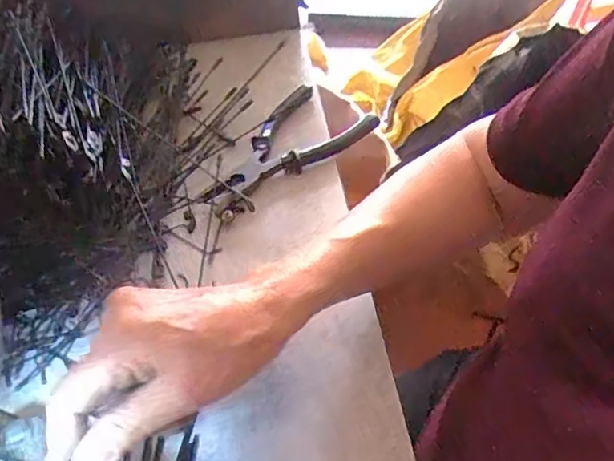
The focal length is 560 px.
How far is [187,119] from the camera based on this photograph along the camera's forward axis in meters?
0.536

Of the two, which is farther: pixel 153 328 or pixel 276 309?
pixel 276 309

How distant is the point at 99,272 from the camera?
415 millimetres

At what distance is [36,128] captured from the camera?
1.451 ft

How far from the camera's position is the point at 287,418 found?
343mm

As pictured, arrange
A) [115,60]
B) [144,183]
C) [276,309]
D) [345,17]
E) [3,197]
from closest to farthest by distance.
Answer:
1. [276,309]
2. [3,197]
3. [144,183]
4. [115,60]
5. [345,17]

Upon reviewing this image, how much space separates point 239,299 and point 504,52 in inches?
24.12

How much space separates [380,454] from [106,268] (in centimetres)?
23.6

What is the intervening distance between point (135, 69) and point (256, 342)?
0.458 m

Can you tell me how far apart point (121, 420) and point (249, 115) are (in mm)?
343

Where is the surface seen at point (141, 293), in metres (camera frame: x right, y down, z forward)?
(-0.081, 0.030, 0.272)

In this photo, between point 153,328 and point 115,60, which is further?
point 115,60

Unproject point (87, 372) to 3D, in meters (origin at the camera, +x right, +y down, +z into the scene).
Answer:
(-0.098, 0.063, 0.249)

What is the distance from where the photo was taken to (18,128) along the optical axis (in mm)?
438

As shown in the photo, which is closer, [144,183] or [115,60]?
[144,183]

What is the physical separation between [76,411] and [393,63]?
864 millimetres

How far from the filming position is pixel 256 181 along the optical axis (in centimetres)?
47.3

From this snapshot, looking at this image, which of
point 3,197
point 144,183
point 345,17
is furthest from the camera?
point 345,17

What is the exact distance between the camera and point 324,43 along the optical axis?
2124mm

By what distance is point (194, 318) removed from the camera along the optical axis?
0.265 m

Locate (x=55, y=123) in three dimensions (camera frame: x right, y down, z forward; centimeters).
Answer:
(-20.1, -8.6, 44.5)

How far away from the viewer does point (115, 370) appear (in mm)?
250

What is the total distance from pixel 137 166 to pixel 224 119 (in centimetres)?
9.6
